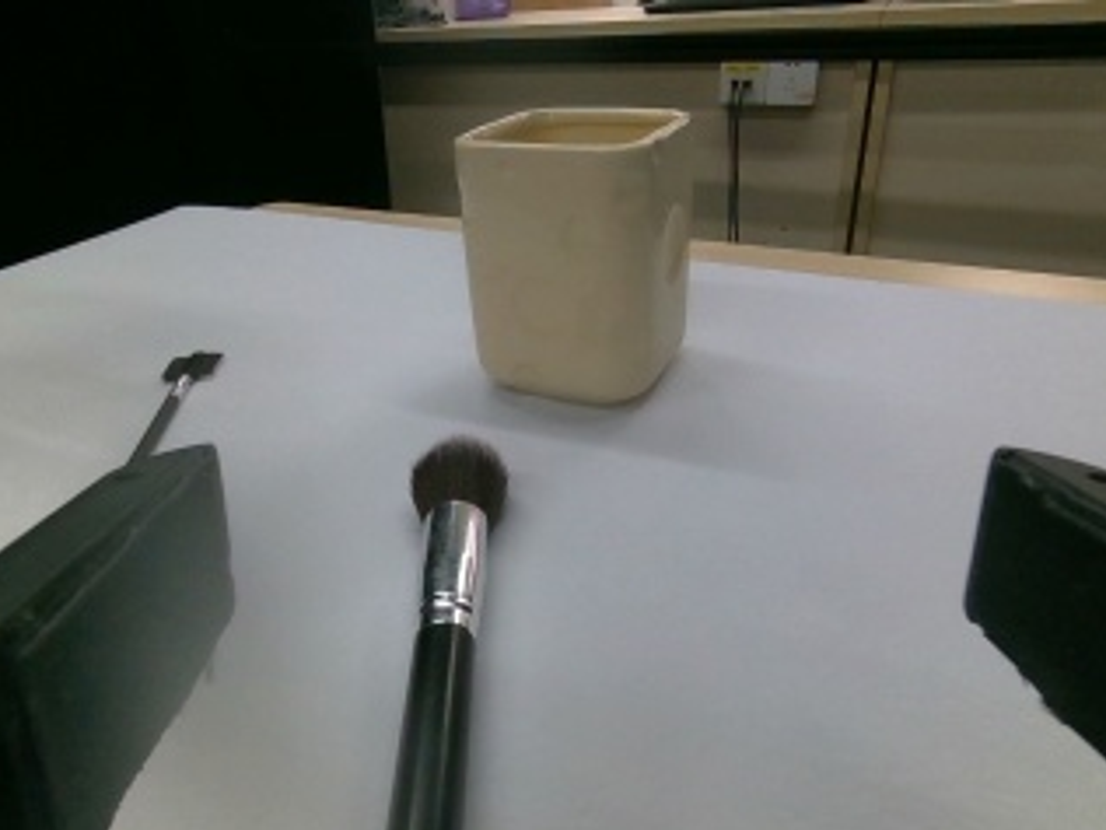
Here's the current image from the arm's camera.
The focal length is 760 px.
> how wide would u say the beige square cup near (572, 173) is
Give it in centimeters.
Around 9.3 cm across.
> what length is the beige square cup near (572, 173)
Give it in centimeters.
Roughly 13.3 cm.
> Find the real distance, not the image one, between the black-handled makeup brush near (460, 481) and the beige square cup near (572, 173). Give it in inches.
Somewhere around 4.7 in.
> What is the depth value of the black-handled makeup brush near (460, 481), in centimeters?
About 24.8 cm.
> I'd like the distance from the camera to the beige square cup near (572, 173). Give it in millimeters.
Close to 274 mm.
